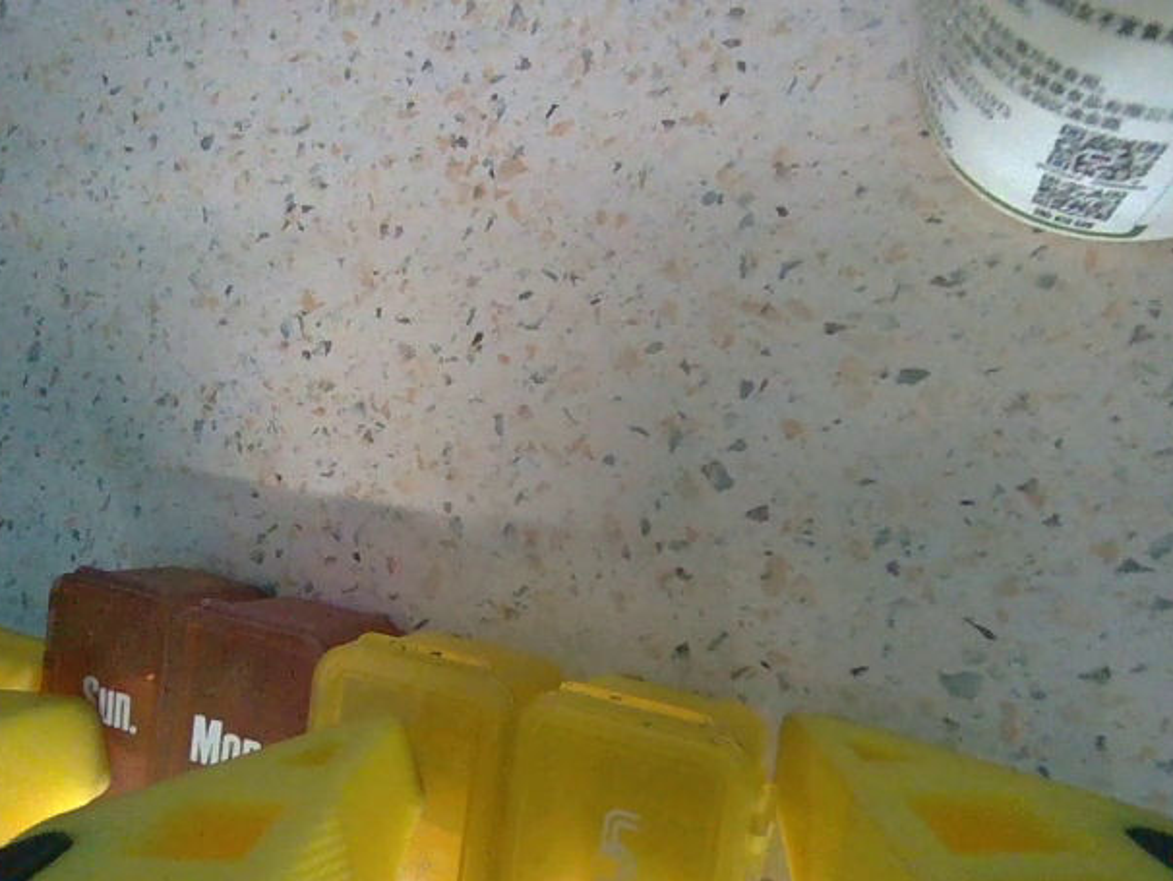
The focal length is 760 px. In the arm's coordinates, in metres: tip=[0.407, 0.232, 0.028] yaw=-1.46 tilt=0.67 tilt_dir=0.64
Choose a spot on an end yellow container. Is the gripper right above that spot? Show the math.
End yellow container: pixel (0, 659)
Spot straight below the gripper: (589, 754)
Error right in the image ≈ -0.103 m
Error up in the image ≈ 0.007 m
Image right, in the arm's axes = (cos(yaw), sin(yaw)) = (cos(-1.46), sin(-1.46)) = (0.111, -0.994)
Image up, in the arm's axes = (-sin(yaw), cos(yaw)) = (0.994, 0.111)
Move = error right * image right + error up * image up = -0.103 * (0.111, -0.994) + 0.007 * (0.994, 0.111) = (-0.004, 0.103) m
Goal = tip + move = (0.407, 0.232) + (-0.004, 0.103) = (0.403, 0.335) m
Distance to move = sqrt((-0.004)^2 + 0.103^2) = 0.103 m
Lined up (within 0.02 m)? 0.103 >= 0.02, so no
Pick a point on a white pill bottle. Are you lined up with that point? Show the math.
White pill bottle: pixel (1059, 101)
Spot straight below the gripper: (589, 754)
Error right in the image ≈ 0.051 m
Error up in the image ≈ 0.063 m
Image right, in the arm's axes = (cos(yaw), sin(yaw)) = (cos(-1.46), sin(-1.46)) = (0.111, -0.994)
Image up, in the arm's axes = (-sin(yaw), cos(yaw)) = (0.994, 0.111)
Move = error right * image right + error up * image up = 0.051 * (0.111, -0.994) + 0.063 * (0.994, 0.111) = (0.068, -0.044) m
Goal = tip + move = (0.407, 0.232) + (0.068, -0.044) = (0.475, 0.188) m
Distance to move = sqrt(0.068^2 + (-0.044)^2) = 0.081 m
Lined up (within 0.02 m)? 0.081 >= 0.02, so no
